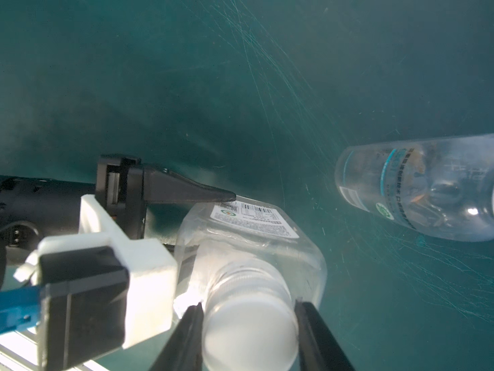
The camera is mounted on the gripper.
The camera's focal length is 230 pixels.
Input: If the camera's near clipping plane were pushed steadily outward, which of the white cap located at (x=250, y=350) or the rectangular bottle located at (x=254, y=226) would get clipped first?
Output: the white cap
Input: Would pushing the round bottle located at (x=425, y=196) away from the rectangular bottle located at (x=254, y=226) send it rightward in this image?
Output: yes
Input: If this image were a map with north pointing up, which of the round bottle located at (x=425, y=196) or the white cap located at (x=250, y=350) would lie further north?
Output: the round bottle
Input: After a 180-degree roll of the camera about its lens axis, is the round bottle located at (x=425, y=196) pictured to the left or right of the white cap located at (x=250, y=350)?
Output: left
